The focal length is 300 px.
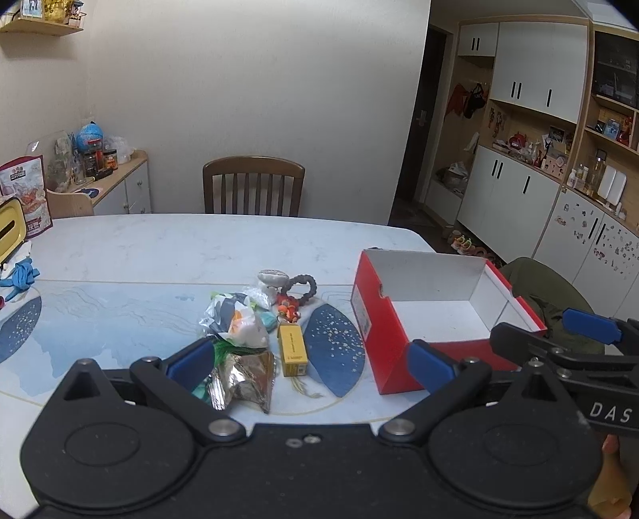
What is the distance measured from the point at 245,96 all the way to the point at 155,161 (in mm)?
530

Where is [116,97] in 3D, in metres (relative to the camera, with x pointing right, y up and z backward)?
(-0.929, 0.822, -0.983)

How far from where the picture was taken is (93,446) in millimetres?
42

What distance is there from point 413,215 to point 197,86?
259.1cm

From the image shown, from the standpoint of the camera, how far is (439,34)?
7.471 feet

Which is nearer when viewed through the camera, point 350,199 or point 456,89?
point 350,199

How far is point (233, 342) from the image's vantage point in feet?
1.190

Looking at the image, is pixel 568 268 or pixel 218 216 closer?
pixel 218 216

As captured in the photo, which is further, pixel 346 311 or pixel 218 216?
pixel 218 216

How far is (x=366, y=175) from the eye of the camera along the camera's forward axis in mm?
1499

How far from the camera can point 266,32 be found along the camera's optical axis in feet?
3.234

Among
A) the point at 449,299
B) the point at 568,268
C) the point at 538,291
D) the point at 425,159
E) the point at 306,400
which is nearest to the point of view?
the point at 306,400

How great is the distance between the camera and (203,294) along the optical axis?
518mm

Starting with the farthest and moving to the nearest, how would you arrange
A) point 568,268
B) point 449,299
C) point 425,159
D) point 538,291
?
point 425,159 → point 568,268 → point 538,291 → point 449,299

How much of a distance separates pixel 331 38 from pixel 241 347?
4.446 feet

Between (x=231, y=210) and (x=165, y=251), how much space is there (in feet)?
2.630

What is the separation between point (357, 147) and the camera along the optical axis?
1397 mm

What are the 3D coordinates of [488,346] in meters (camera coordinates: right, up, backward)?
(0.238, -0.101, -0.346)

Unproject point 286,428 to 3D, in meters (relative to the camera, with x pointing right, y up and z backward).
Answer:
(-0.006, -0.035, -0.060)

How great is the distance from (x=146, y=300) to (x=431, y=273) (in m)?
0.537

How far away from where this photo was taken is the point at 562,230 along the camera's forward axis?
1498 millimetres

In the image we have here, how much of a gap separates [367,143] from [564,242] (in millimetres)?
1518

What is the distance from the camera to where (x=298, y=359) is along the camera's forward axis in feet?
1.253
